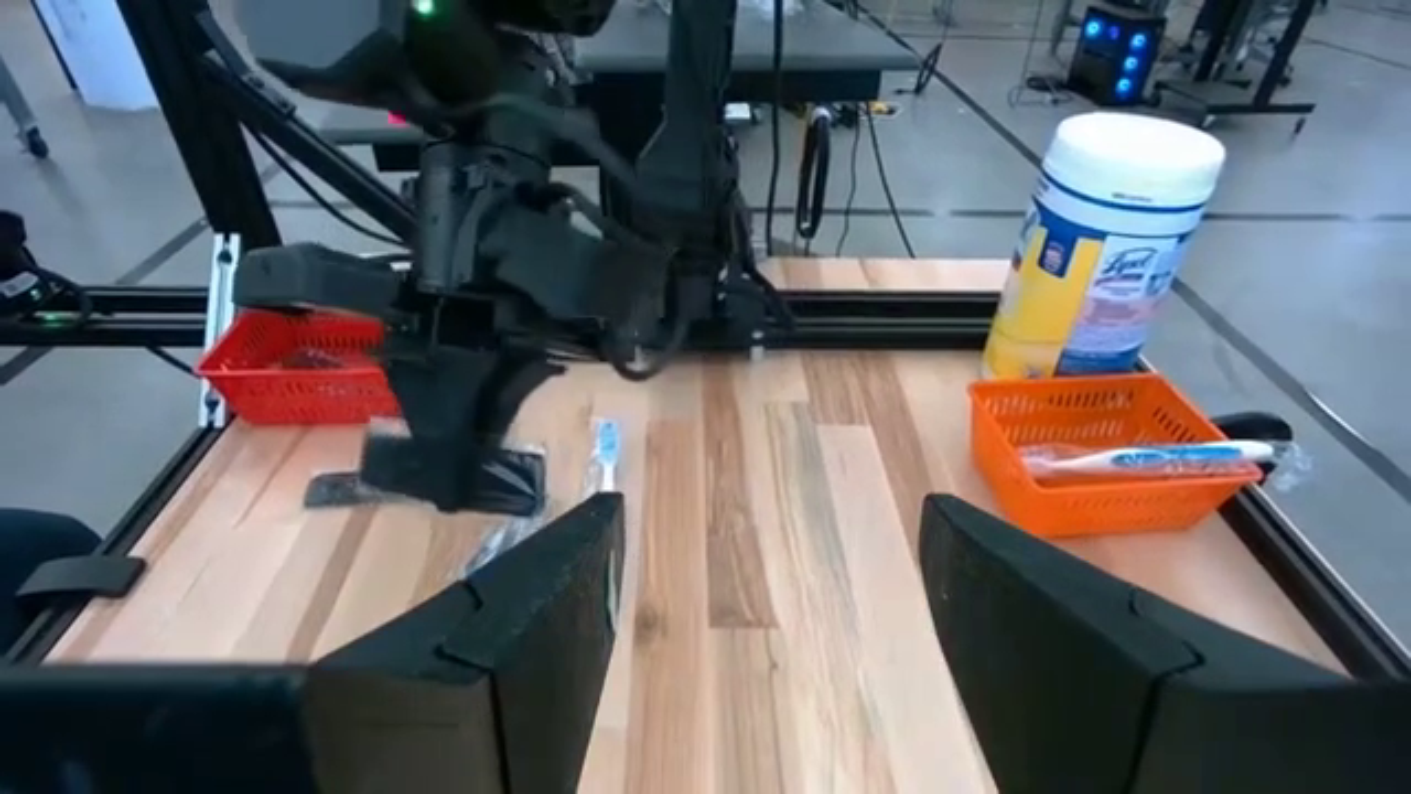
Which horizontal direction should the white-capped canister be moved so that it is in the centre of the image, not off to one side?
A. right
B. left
B.

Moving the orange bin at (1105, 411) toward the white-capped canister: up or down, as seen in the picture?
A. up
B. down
A.

